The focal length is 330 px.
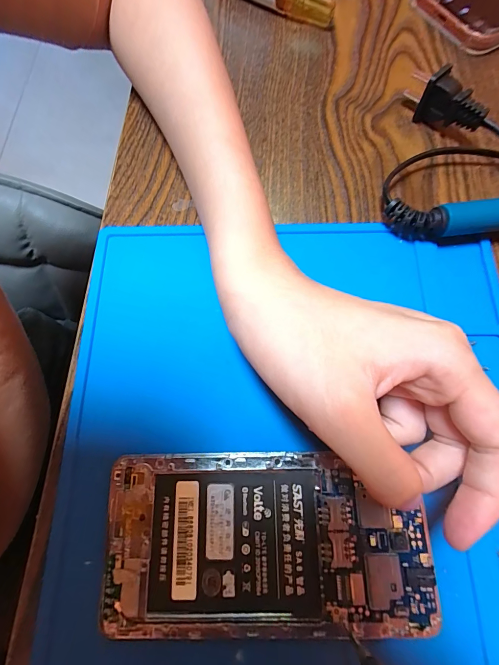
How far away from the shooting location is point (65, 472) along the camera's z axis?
0.530 feet

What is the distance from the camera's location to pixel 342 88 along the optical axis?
22.9cm

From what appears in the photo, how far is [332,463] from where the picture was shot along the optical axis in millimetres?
154

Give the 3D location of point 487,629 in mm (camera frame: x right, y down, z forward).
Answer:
(97, 121, 140)

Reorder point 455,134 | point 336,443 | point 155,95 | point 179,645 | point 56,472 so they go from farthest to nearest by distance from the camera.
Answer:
1. point 455,134
2. point 155,95
3. point 56,472
4. point 179,645
5. point 336,443

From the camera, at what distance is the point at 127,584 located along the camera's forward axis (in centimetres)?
14.3

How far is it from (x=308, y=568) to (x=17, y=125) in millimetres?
1825

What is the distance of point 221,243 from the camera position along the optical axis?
14.3 cm

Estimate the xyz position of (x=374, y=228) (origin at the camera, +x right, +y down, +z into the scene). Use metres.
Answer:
(0.074, -0.062, 0.194)

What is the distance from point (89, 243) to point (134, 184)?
0.23 m

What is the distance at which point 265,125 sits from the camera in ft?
0.73

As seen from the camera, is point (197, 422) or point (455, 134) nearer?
point (197, 422)

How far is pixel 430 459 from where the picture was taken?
13.2 cm

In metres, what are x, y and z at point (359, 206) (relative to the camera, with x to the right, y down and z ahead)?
(0.067, -0.078, 0.202)

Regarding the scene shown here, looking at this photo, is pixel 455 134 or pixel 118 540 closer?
pixel 118 540

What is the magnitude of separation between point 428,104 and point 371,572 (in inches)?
10.07

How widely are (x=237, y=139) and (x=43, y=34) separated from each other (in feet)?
0.49

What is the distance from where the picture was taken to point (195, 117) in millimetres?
157

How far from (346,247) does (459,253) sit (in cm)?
6.3

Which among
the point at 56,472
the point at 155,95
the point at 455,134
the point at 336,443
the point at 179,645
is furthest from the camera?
the point at 455,134

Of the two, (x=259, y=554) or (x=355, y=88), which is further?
(x=355, y=88)

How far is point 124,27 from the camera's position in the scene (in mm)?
188
